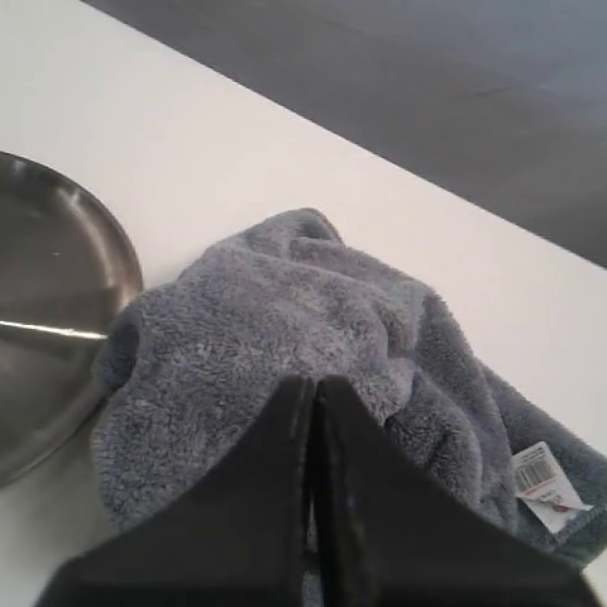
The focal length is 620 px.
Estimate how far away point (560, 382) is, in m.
0.45
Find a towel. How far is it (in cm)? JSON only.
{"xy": [277, 302], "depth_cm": 30.8}
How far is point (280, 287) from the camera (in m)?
0.33
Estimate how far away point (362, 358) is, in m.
0.29
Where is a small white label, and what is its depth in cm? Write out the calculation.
Location: (544, 487)
Edges: (525, 502), (564, 473)
Span in the image = √((564 − 525)² + (502 − 473)²) = 49 px
Real span ≈ 2.8 cm
Distance from the camera = focal length × real span / span in the image = 620 × 2.8 / 49 = 35.4 cm
